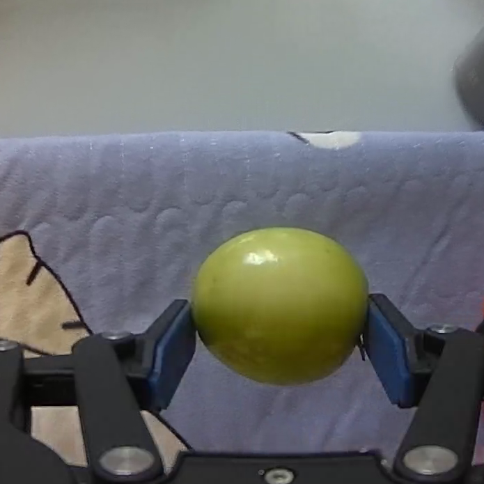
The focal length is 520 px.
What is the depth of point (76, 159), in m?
0.24
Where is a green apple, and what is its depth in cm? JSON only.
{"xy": [281, 299], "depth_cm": 13.2}
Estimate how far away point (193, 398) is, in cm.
22.3
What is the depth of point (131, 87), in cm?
30.1
